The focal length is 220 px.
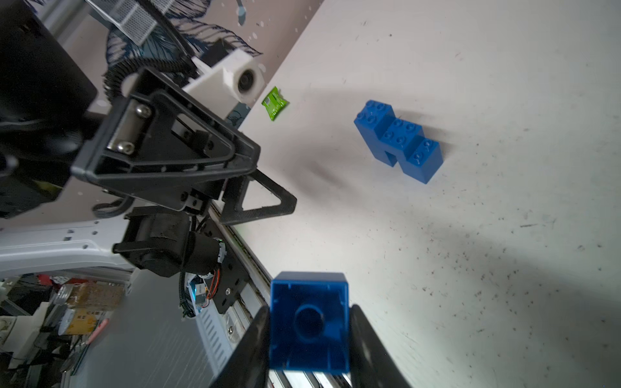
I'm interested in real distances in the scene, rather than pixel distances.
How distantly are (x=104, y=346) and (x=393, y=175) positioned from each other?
74.4 centimetres

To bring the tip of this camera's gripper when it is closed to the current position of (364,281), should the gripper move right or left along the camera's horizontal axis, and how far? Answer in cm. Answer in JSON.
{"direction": "right", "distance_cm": 6.4}

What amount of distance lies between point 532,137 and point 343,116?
0.809 feet

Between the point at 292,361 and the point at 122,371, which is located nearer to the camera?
the point at 292,361

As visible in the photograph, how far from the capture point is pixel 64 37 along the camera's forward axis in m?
0.39

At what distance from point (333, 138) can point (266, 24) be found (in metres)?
0.47

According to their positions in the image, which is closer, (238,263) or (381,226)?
(381,226)

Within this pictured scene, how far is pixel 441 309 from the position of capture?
0.661 feet

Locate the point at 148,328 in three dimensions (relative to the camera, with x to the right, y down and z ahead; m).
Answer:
(-0.330, 0.264, 0.450)

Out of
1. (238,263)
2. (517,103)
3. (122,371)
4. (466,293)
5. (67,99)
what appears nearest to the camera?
(67,99)

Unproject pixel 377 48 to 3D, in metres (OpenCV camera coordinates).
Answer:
(0.129, -0.249, 0.409)

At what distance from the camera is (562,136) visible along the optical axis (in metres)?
0.20

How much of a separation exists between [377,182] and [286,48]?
591 millimetres

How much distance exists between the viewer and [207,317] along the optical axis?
36.5cm

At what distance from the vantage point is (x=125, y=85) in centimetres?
13.8

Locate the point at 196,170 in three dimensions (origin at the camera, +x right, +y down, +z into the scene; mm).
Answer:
(-61, -11, 118)

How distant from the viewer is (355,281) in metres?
0.26

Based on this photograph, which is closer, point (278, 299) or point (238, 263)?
point (278, 299)

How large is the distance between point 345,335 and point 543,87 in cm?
31.4

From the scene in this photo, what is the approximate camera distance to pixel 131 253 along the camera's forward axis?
0.959 feet

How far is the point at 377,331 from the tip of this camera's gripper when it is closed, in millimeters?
168

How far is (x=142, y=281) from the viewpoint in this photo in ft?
1.81

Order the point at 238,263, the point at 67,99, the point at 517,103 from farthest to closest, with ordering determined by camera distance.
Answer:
the point at 238,263 → the point at 517,103 → the point at 67,99

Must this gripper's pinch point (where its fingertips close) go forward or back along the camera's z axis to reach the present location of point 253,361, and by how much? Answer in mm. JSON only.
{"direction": "back", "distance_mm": 28}

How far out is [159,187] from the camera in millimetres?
119

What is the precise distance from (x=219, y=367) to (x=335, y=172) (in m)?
0.32

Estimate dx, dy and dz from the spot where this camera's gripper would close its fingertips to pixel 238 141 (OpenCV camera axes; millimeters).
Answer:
(-40, -77, 26)
